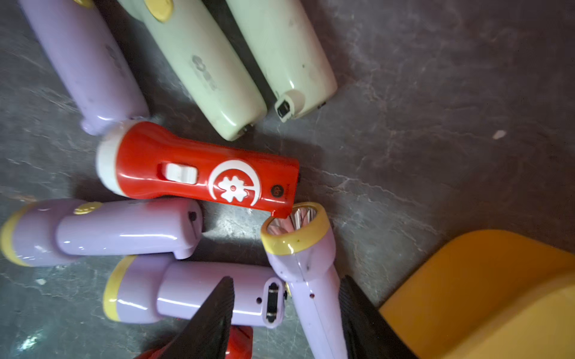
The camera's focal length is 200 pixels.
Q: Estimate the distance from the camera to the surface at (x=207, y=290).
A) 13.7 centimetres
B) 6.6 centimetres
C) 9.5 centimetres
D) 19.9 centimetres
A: A) 13.7 centimetres
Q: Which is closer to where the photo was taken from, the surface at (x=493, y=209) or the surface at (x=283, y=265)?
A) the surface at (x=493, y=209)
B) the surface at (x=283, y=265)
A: B) the surface at (x=283, y=265)
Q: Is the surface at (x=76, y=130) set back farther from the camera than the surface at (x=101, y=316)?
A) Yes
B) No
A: B) No
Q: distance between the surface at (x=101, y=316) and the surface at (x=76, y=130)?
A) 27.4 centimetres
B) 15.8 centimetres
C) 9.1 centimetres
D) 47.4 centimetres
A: B) 15.8 centimetres
